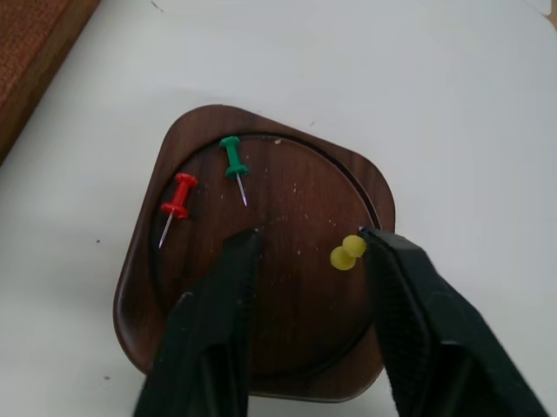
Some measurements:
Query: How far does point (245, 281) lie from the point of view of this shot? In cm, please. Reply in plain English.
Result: Along the camera's viewing axis, point (245, 281) is 7.2cm out.
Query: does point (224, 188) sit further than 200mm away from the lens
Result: No.
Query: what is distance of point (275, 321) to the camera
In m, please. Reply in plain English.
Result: Point (275, 321) appears at a camera distance of 0.110m.
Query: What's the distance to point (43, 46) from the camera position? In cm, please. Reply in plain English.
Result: Point (43, 46) appears at a camera distance of 10.3cm.
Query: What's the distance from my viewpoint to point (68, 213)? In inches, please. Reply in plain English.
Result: The camera sees point (68, 213) at a depth of 4.0in.
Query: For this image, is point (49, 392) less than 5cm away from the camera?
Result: No.
